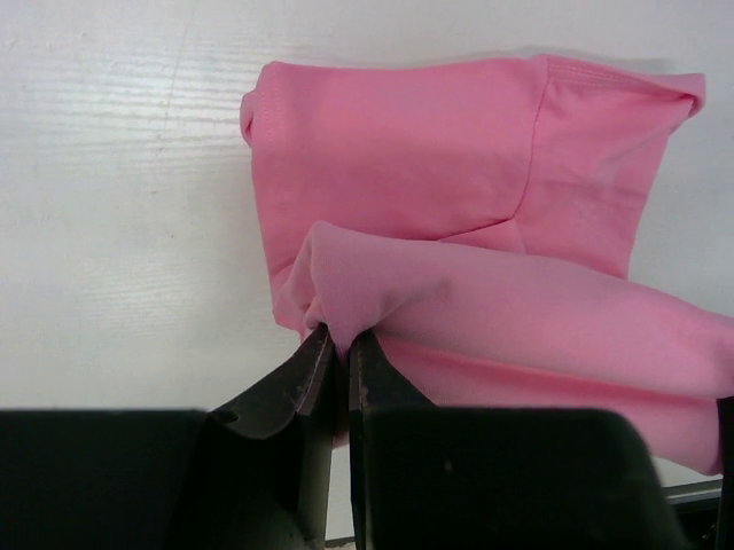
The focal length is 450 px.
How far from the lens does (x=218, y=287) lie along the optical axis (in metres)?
0.276

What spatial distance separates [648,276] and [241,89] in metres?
0.313

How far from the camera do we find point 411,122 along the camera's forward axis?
0.836 ft

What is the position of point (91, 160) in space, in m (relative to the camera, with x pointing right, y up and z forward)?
(-0.149, 0.067, 0.244)

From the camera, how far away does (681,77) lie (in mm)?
274

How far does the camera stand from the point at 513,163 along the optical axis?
0.270 meters

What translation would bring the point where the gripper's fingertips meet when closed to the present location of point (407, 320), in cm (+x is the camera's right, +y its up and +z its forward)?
(2.1, 0.4, 0.6)

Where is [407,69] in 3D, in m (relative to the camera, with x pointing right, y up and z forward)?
(0.026, 0.122, 0.254)

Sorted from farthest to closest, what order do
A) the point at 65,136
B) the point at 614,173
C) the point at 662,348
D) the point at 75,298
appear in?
the point at 614,173, the point at 75,298, the point at 65,136, the point at 662,348

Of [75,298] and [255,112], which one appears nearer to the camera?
[255,112]

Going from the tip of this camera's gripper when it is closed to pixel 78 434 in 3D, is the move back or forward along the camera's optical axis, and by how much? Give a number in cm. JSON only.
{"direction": "back", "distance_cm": 11.7}

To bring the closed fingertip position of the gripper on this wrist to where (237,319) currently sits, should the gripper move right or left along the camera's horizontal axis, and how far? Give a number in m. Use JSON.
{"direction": "left", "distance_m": 0.074}

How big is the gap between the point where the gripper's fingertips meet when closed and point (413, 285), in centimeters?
2.8

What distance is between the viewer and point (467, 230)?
10.67 inches

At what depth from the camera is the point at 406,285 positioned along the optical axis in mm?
151

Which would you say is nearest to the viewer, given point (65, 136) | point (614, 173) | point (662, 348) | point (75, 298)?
point (662, 348)

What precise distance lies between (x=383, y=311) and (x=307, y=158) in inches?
5.32

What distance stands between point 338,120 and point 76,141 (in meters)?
0.143

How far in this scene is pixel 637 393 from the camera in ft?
0.634

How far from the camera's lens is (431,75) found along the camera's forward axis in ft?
0.840

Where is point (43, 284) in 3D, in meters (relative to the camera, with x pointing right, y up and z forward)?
(-0.185, -0.001, 0.257)

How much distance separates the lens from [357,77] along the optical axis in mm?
249

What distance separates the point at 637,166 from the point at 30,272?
1.248ft

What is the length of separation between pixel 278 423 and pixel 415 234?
0.208 meters

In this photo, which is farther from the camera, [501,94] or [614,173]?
[614,173]

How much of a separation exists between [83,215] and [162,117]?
0.235 feet

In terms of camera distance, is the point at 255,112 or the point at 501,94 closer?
the point at 255,112
